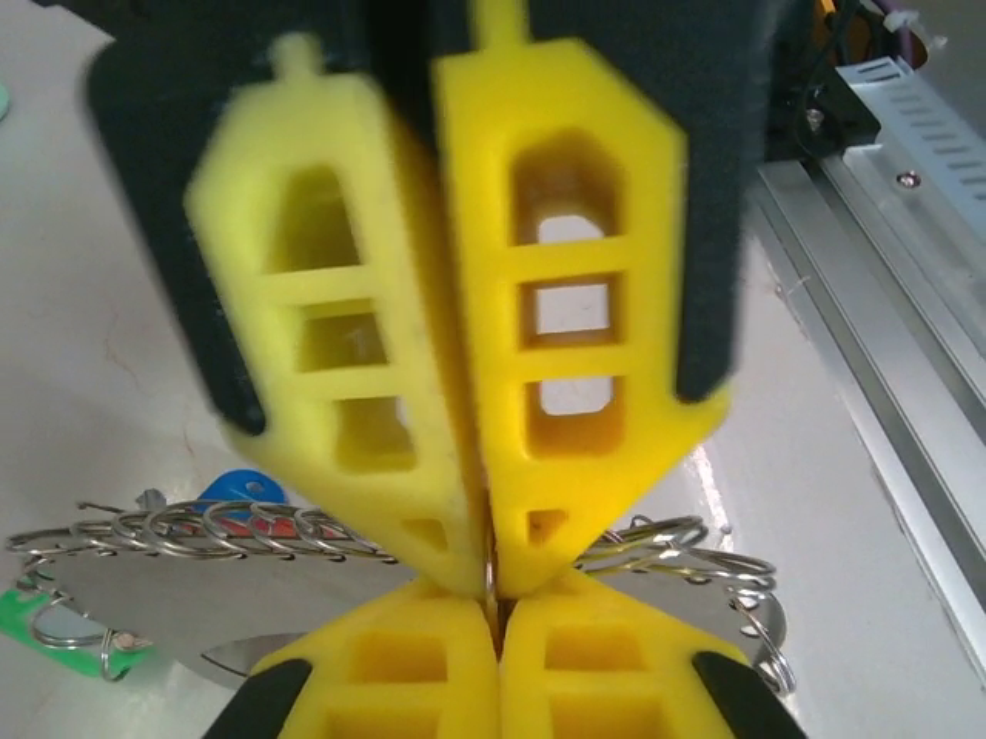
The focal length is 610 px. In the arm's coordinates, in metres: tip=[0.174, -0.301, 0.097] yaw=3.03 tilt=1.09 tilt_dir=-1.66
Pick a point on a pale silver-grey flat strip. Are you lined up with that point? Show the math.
Pale silver-grey flat strip: at (139, 608)
Where the gripper would land if lowered straight down: (504, 593)
Offset right in the picture ≈ -0.078 m
Offset up in the picture ≈ 0.006 m (as if seen from straight overhead; perspective puts the point's pixel below the landing spot)
Picture right, in the arm's axes = (cos(yaw), sin(yaw)) = (cos(3.03), sin(3.03)) = (-0.994, 0.111)
Picture up, in the arm's axes = (-sin(yaw), cos(yaw)) = (-0.111, -0.994)
Move = offset right × picture right + offset up × picture up = -0.078 × (-0.994, 0.111) + 0.006 × (-0.111, -0.994) = (0.077, -0.015) m
Goal = tip + move = (0.174, -0.301) + (0.077, -0.015) = (0.251, -0.316) m
Length of the move = √(0.077² + (-0.015)²) = 0.078 m
Lined up (within 0.02 m)? 0.078 ≥ 0.02, so no
